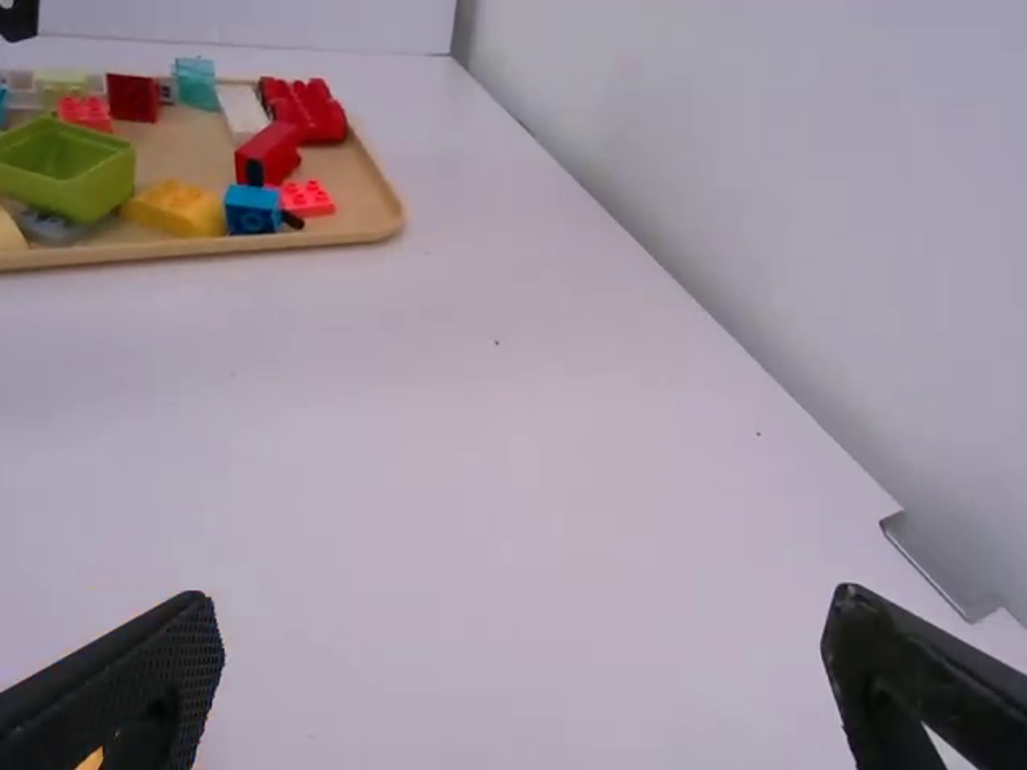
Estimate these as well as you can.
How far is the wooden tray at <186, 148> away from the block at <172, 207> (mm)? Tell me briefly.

Going straight from the wooden tray at <186, 148> to the block at <172, 207> covers 125 millimetres.

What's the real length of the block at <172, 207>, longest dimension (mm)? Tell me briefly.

End to end, the block at <172, 207> spans about 56 millimetres.

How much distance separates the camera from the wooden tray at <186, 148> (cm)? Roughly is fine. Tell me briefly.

The wooden tray at <186, 148> lies at roughly 49 centimetres from the camera.

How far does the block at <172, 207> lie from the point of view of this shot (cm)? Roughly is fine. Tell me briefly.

From the lens, the block at <172, 207> is about 40 centimetres away.

